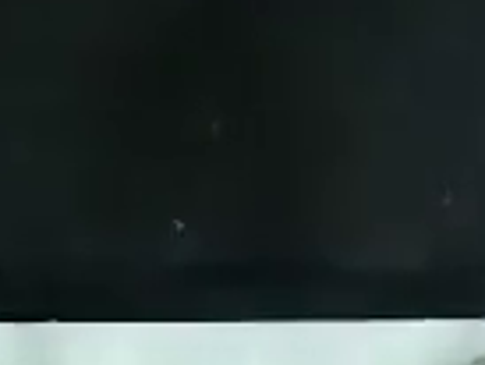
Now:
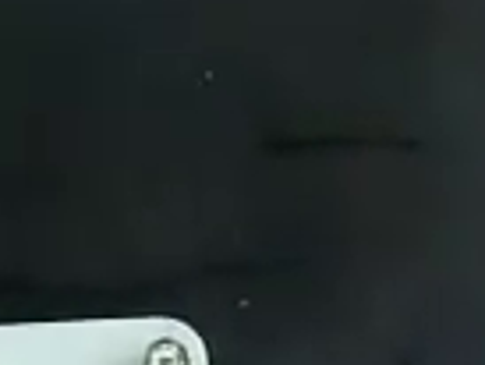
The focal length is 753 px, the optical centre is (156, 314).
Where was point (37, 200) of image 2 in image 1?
[345, 183]
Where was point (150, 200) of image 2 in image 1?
[459, 193]
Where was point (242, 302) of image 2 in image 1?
out of view
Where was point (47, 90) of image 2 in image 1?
[345, 58]
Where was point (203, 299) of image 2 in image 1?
out of view
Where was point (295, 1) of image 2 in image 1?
out of view
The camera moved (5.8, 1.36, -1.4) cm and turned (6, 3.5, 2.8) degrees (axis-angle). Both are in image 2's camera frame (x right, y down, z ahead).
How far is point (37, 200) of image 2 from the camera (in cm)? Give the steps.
Same point in image 1: (345, 183)
Lens distortion: too large to triangulate
Depth: about 17.4 cm
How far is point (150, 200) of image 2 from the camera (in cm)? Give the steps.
Same point in image 1: (459, 193)
Lens distortion: too large to triangulate
Depth: about 17.6 cm
